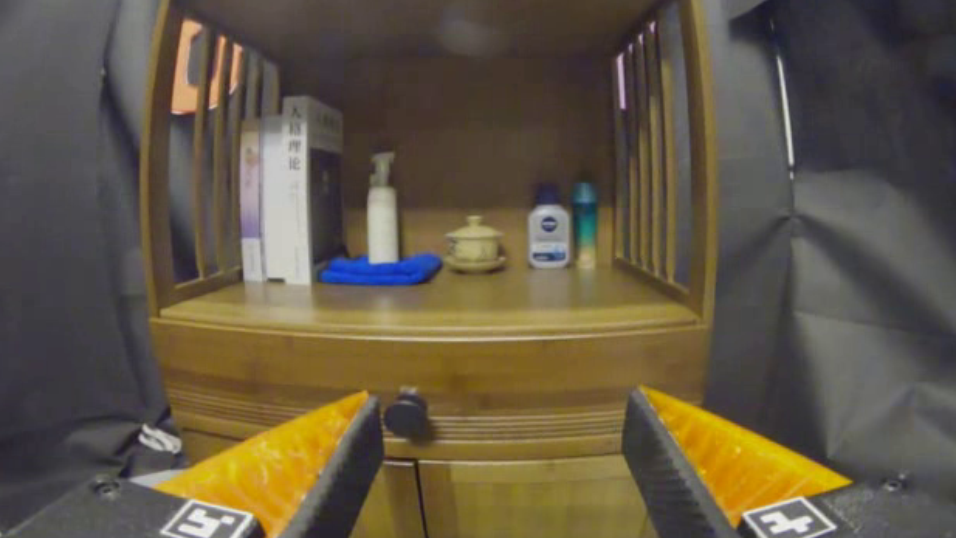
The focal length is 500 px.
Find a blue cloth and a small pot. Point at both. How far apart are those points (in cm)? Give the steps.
Blue cloth: pixel (350, 270), depth ≈ 61.8 cm
Small pot: pixel (474, 239), depth ≈ 68.4 cm
Difference across the image ≈ 16.3 cm
Depth difference = 68.4 - 61.8 = 6.6 cm
Straight-line distance = √(difference across the image² + depth difference²) = √(16.3² + 6.6²) = 17.6 cm
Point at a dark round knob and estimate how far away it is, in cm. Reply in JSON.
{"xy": [406, 417], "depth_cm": 38.2}
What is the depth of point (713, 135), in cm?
40.9
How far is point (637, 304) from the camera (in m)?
0.501
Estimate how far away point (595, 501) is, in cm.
40.8
